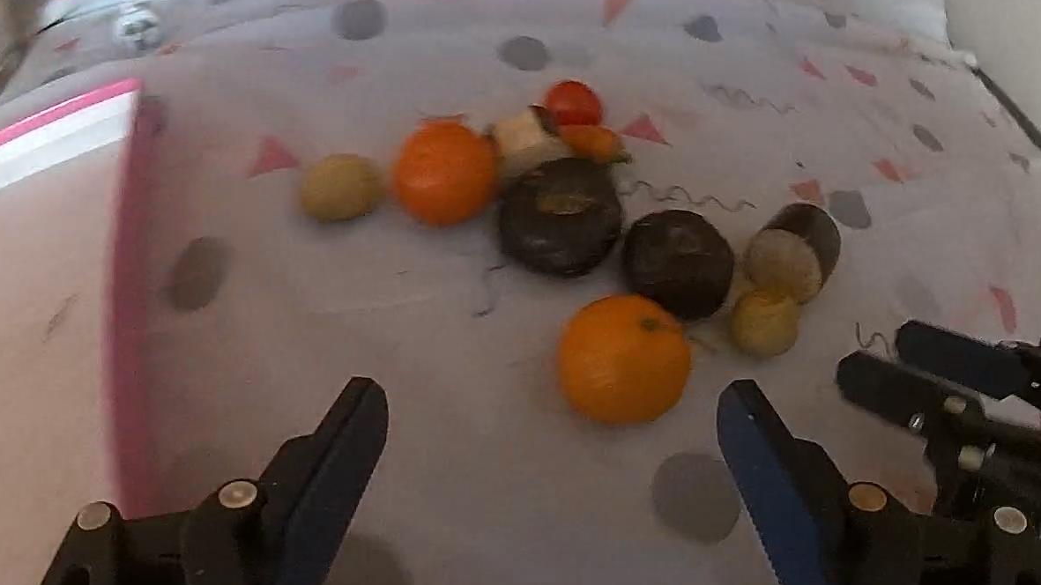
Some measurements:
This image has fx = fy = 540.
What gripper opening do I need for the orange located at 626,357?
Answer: A grasp on the orange located at 626,357 requires a jaw opening of about 0.040 m.
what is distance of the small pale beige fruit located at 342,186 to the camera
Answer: The z-distance from the camera to the small pale beige fruit located at 342,186 is 0.194 m.
